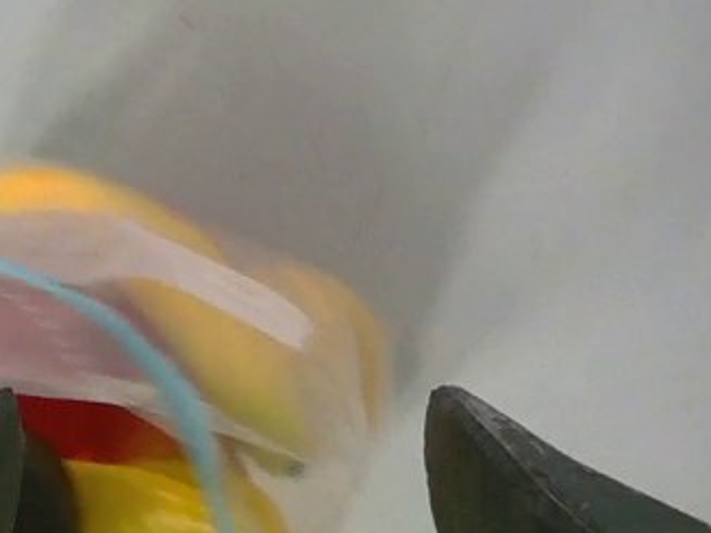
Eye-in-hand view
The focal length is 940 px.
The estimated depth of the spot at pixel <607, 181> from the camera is 15.6 in.
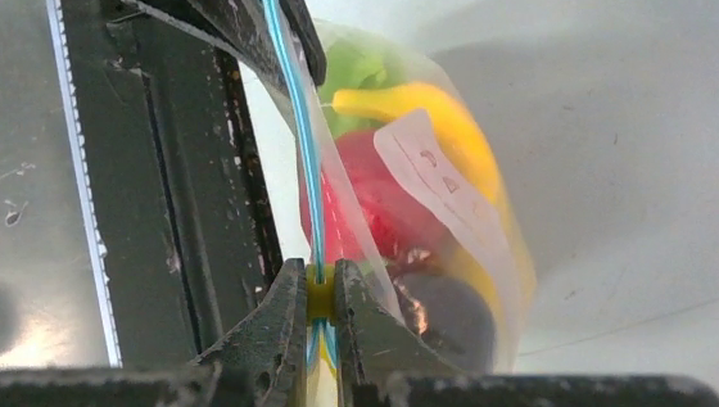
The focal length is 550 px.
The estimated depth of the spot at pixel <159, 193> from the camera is 15.8 in.
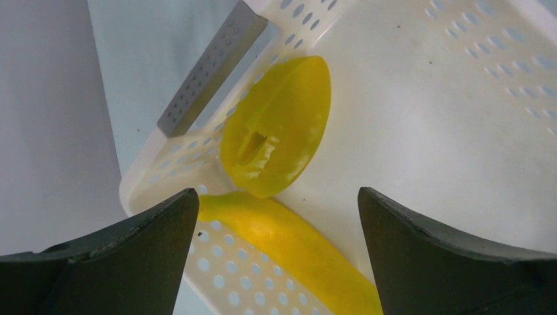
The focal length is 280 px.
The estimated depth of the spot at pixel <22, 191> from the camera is 9.7 in.
